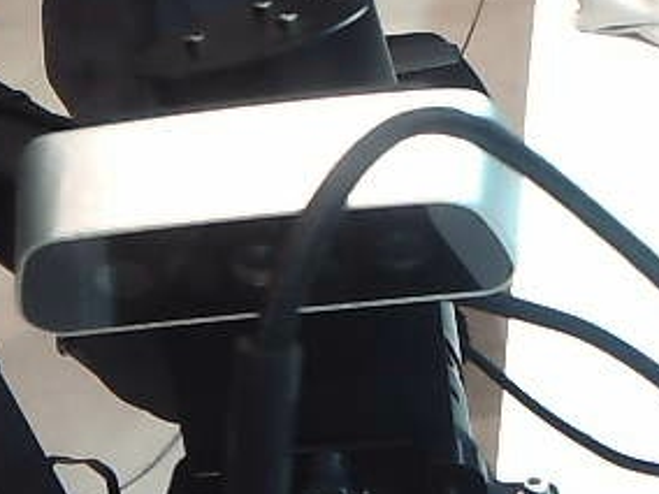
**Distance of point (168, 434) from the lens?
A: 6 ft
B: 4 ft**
A

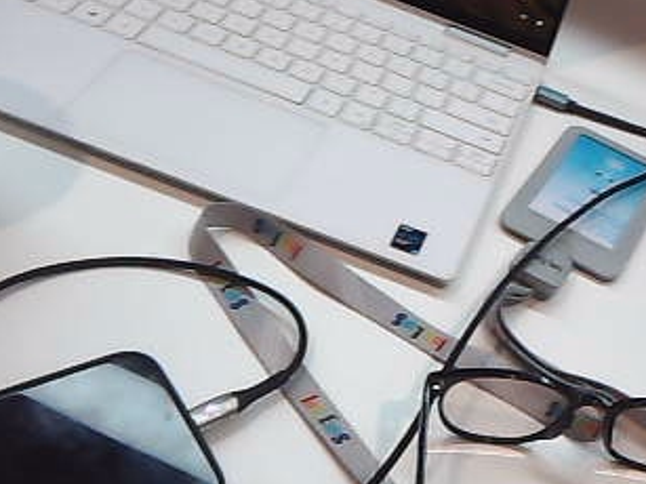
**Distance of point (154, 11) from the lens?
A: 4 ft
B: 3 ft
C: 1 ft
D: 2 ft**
D

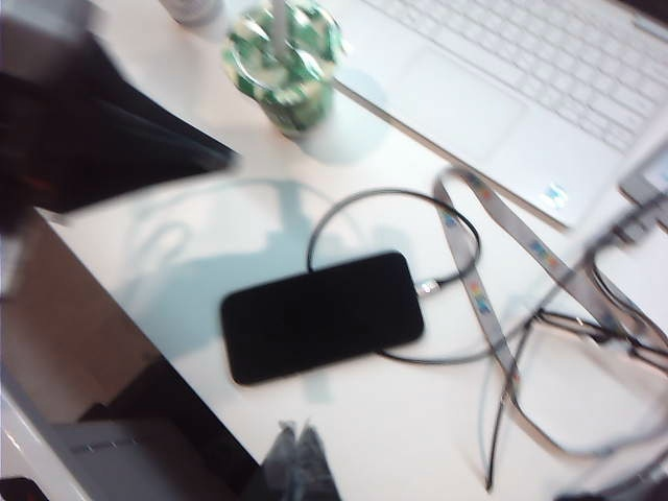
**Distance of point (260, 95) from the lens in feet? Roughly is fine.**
1 ft.

